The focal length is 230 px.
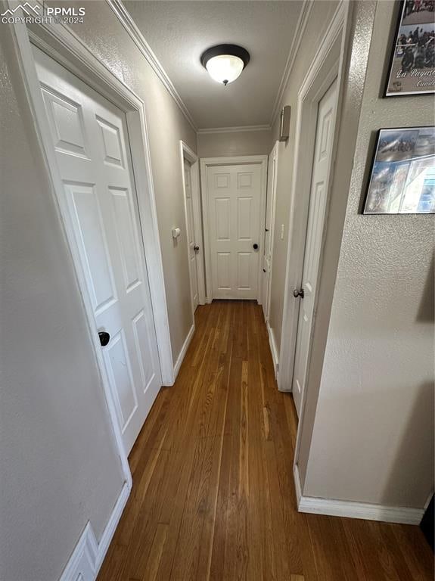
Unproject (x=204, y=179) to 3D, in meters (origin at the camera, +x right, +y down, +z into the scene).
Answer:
(-0.17, -1.49, 3.08)

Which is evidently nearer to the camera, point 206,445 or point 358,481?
point 358,481

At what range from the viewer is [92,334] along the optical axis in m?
0.95

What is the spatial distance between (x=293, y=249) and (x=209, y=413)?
1345 mm

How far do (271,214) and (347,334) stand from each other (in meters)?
1.96

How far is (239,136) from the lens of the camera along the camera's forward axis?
287 cm

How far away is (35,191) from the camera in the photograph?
69 cm

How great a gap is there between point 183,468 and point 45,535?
2.61 feet

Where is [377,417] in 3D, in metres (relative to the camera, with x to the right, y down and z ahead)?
(0.66, 0.52, 0.94)

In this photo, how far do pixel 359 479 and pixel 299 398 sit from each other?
589 millimetres

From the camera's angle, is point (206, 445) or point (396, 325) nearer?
point (396, 325)

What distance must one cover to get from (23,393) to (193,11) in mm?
1813

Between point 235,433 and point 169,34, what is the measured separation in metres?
2.46

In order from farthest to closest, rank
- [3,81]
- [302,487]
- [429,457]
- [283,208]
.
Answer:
1. [283,208]
2. [302,487]
3. [429,457]
4. [3,81]

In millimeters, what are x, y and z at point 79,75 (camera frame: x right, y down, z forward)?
(-582, -904, 964)

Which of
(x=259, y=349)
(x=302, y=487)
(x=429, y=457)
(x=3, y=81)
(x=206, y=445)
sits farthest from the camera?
(x=259, y=349)

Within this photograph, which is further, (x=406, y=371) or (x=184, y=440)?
(x=184, y=440)

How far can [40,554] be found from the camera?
69cm

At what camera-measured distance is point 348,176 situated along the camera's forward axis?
702mm

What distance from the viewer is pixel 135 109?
1325mm

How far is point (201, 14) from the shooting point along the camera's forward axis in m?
1.17

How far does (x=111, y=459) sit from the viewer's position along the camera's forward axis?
1104 millimetres

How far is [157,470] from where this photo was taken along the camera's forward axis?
1.36 m
